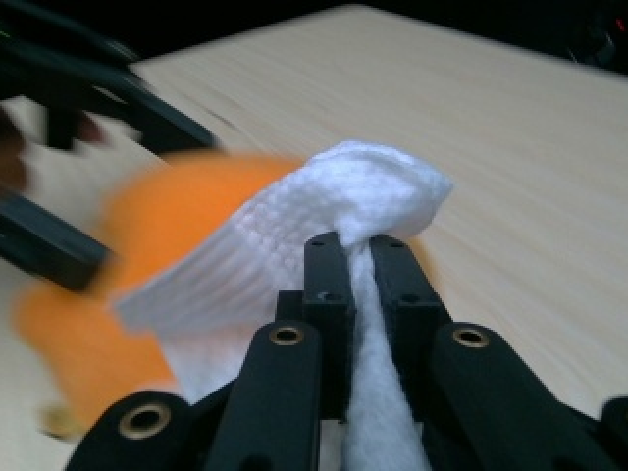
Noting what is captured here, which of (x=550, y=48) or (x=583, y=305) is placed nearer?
(x=583, y=305)

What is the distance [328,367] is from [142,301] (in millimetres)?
65

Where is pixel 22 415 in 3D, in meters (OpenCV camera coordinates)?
(-0.124, 0.077, 0.179)

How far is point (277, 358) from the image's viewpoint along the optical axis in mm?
64

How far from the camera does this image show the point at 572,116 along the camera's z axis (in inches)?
14.23

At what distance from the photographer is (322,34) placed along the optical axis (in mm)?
538

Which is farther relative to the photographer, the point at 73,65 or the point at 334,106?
the point at 334,106

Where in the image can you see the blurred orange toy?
[150, 226]

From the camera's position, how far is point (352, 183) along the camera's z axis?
120 mm

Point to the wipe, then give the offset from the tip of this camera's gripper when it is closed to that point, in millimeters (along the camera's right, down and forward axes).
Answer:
(326, 214), offset (-4, -12, 8)

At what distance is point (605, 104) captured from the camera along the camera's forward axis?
1.233 ft

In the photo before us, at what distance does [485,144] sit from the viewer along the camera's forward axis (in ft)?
1.093

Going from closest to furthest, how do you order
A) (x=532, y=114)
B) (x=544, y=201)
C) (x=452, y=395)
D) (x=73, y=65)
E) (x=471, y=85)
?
1. (x=452, y=395)
2. (x=73, y=65)
3. (x=544, y=201)
4. (x=532, y=114)
5. (x=471, y=85)

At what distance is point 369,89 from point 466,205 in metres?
0.187

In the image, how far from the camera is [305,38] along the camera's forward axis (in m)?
0.531

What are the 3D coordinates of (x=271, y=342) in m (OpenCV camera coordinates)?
(-0.007, 0.017, 0.068)

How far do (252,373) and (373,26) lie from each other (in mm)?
584

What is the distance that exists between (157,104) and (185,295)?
97mm

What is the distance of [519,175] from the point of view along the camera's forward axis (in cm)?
30.1
